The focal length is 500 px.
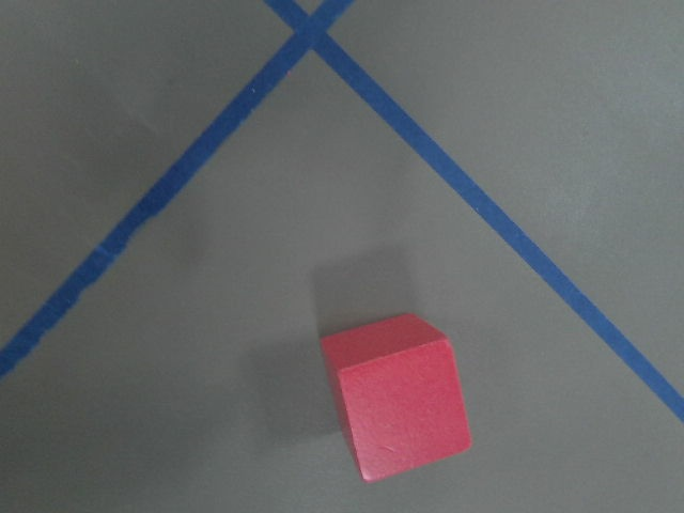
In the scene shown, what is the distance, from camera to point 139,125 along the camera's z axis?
0.688 ft

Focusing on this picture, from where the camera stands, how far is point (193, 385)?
0.225 metres

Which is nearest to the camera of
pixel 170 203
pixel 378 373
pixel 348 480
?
pixel 378 373

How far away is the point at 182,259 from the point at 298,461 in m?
0.110

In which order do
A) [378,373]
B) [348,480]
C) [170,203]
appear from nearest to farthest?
[378,373] < [170,203] < [348,480]

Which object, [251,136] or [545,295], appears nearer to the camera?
[251,136]

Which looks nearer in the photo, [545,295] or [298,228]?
[298,228]

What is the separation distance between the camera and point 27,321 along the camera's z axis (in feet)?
0.694

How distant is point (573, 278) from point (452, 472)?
11.5 cm

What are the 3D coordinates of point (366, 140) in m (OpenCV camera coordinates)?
(0.011, -0.054, 0.226)

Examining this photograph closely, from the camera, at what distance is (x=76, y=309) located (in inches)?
8.43

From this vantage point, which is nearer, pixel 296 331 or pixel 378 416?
pixel 378 416

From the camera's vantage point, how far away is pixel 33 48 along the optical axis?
201 millimetres

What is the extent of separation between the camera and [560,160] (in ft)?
0.791

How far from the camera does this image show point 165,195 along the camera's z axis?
0.214 meters

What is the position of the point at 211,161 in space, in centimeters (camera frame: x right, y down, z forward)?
(-5.7, -4.2, 21.6)

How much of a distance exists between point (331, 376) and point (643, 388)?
0.171 m

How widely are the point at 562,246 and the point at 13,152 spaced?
25.1cm

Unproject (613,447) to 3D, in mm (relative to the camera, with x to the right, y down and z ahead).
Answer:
(144, 100, 262)

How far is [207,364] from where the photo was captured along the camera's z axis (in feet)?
0.740

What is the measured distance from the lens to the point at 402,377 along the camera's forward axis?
189 mm

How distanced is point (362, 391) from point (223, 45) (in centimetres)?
15.5

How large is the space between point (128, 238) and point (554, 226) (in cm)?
19.9
